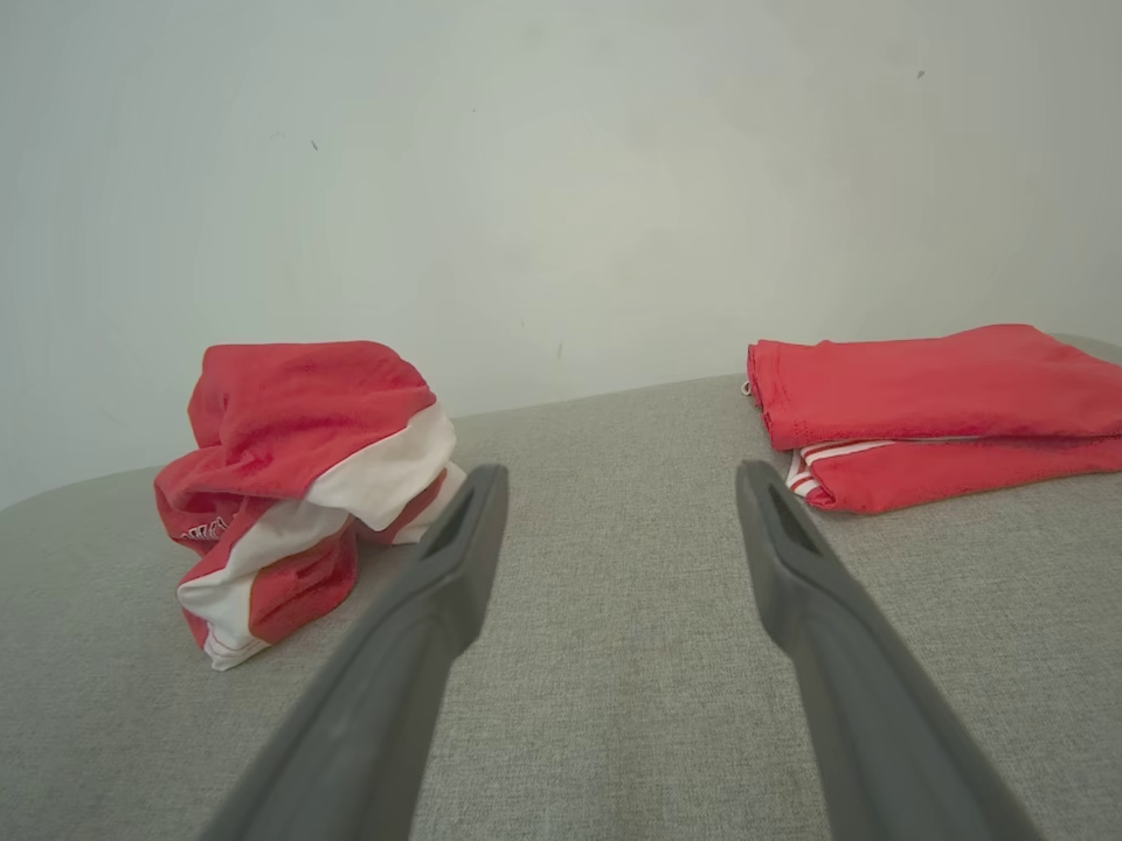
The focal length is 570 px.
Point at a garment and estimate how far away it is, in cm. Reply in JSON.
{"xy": [317, 471], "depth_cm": 23.7}
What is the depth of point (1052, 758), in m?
0.173
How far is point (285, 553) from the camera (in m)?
0.255
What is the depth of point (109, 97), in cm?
53.3
